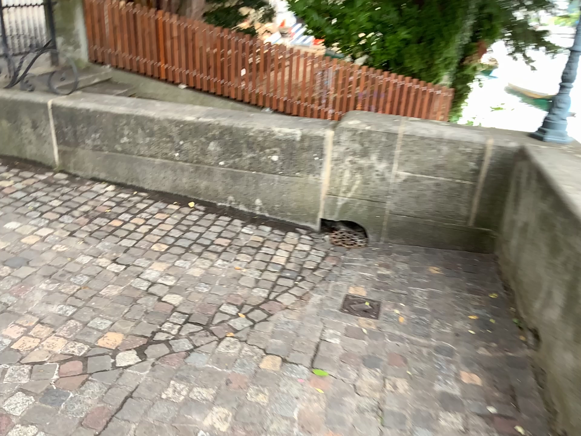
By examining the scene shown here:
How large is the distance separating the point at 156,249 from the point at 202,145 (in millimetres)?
939

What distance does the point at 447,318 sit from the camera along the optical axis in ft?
8.32

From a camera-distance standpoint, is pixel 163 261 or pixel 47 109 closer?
pixel 163 261

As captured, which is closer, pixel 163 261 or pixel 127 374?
pixel 127 374

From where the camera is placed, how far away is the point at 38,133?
12.3ft

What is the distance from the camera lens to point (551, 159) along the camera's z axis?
266 cm

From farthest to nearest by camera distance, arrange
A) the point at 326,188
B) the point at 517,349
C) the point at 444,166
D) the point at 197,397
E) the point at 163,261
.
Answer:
1. the point at 326,188
2. the point at 444,166
3. the point at 163,261
4. the point at 517,349
5. the point at 197,397

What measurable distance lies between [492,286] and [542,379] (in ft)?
2.93

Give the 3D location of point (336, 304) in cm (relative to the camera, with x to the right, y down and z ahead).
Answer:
(27, 46, 259)

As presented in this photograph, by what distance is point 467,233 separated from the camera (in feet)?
10.9

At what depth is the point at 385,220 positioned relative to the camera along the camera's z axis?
3418 mm

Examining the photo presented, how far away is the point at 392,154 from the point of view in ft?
10.6

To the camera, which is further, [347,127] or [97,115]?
[97,115]

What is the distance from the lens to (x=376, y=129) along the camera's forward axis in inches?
126

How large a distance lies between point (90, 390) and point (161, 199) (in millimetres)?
1944

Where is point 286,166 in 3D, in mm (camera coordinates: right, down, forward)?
(2, -374, 3428)

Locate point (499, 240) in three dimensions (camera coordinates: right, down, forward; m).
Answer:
(1.39, 0.15, 3.13)

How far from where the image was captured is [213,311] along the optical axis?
243 centimetres

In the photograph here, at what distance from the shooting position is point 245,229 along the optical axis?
11.0ft

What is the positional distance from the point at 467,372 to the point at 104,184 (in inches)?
114

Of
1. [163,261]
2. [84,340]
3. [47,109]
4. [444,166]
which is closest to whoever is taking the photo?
[84,340]

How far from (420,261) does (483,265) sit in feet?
1.35

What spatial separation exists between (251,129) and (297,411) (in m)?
2.08
